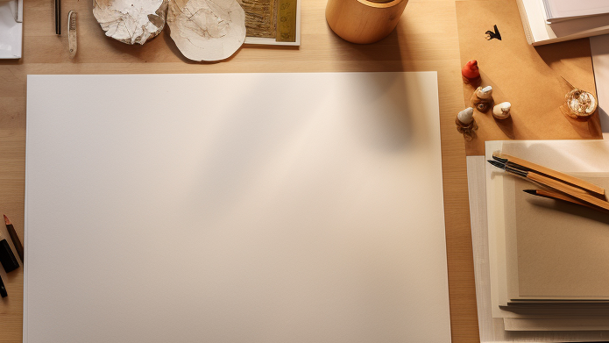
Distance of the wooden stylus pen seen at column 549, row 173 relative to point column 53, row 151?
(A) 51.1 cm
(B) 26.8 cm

A

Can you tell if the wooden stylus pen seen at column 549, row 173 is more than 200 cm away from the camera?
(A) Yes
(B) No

B

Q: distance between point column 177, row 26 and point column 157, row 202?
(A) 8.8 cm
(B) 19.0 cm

B

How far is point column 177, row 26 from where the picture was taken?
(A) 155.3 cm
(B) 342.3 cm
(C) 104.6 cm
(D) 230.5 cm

C

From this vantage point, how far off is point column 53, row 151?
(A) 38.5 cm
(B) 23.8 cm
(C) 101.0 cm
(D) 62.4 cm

C

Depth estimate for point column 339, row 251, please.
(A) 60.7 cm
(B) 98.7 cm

B

